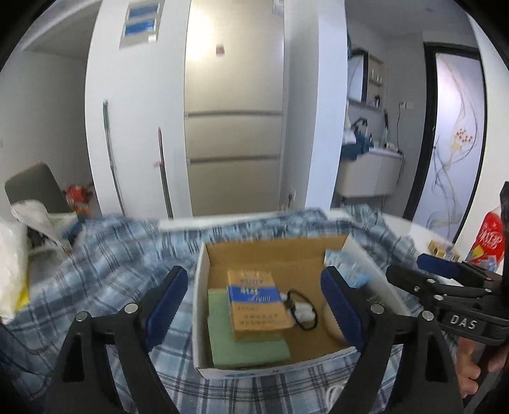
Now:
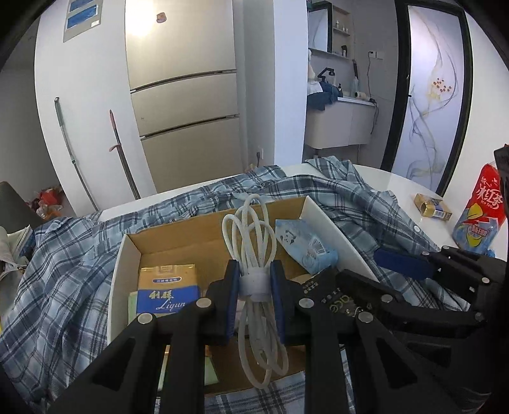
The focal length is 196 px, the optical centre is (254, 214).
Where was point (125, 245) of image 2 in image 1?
[204, 252]
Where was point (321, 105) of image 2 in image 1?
[353, 155]
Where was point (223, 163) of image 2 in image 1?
[260, 200]
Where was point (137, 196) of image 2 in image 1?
[171, 214]
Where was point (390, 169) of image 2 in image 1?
[411, 219]
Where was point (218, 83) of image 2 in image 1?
[265, 123]
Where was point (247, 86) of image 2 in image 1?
[287, 129]
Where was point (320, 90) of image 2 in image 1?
[354, 140]
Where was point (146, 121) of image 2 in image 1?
[195, 146]
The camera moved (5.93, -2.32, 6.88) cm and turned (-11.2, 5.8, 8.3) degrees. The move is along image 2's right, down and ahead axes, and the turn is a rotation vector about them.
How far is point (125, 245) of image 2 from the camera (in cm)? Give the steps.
Same point in image 1: (204, 252)
Lens distortion: too large to triangulate
Estimated depth ≈ 19.2 cm
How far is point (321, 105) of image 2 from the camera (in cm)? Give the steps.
Same point in image 1: (353, 155)
Lens distortion: too large to triangulate
Estimated depth ≈ 111.9 cm
